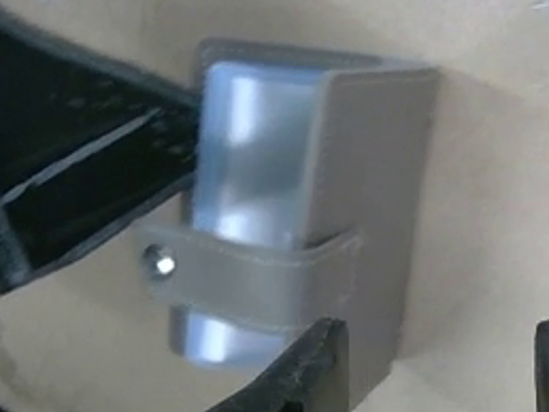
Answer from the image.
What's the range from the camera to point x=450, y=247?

about 27.3 cm

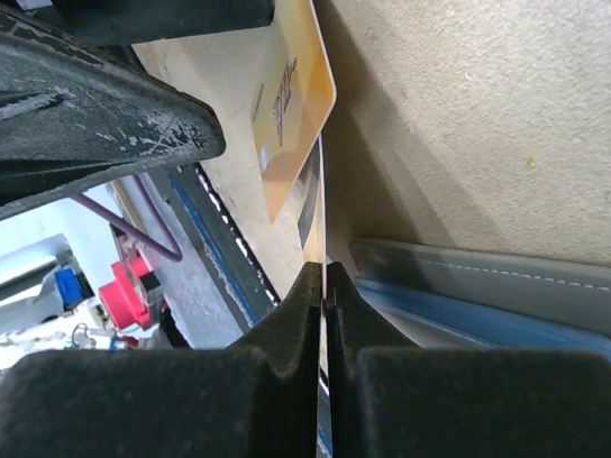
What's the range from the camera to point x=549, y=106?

about 8.2 cm

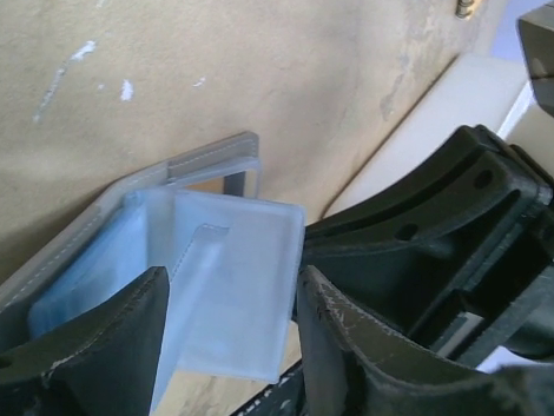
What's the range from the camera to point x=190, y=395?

about 28.0 cm

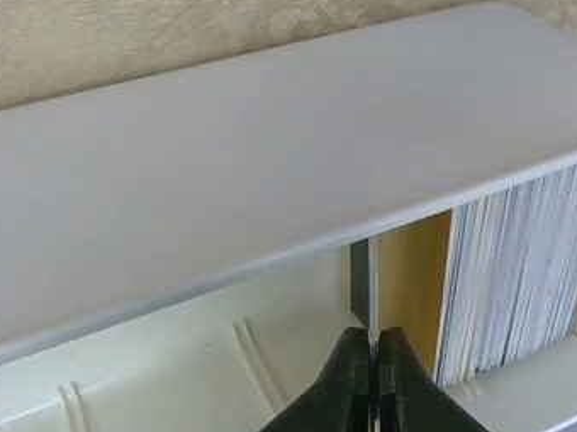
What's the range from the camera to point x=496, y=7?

about 18.3 cm

